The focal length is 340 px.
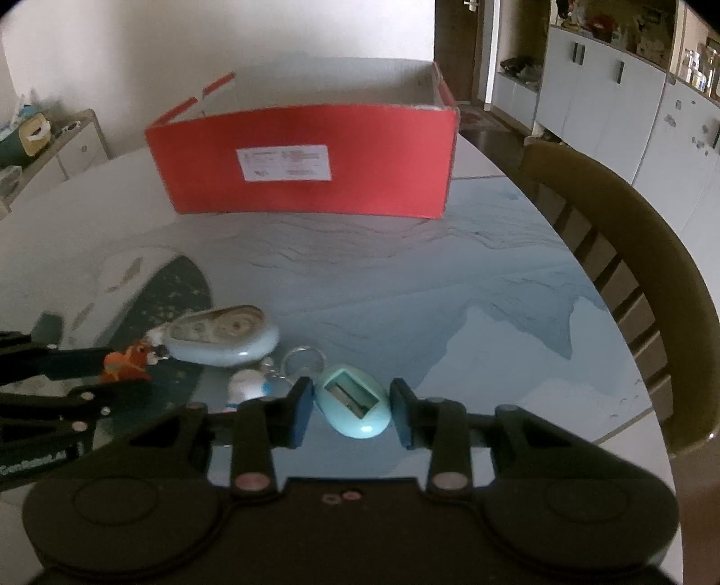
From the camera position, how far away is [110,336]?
0.718ft

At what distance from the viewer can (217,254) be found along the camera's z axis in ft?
0.883

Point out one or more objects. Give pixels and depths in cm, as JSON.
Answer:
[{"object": "chair", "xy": [630, 252], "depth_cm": 28.4}]

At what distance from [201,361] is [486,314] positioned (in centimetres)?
18.6

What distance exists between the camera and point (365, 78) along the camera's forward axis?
1.145 ft

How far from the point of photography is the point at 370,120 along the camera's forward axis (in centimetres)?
21.1

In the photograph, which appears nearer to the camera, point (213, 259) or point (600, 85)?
point (213, 259)

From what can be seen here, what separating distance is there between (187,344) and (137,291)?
11.5cm

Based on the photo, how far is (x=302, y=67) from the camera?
1.132 feet

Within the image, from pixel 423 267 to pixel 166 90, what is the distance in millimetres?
1157

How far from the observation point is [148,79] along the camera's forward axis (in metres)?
0.782

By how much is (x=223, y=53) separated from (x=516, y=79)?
7.170ft

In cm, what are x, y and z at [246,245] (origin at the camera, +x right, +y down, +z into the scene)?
(-9.1, -5.2, 27.3)

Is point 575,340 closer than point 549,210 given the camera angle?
Yes

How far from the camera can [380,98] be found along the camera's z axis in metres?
0.367

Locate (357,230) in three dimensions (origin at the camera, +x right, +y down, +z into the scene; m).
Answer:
(0.003, -0.064, 0.277)

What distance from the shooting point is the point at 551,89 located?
61.92 inches

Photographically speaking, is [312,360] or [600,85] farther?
[600,85]
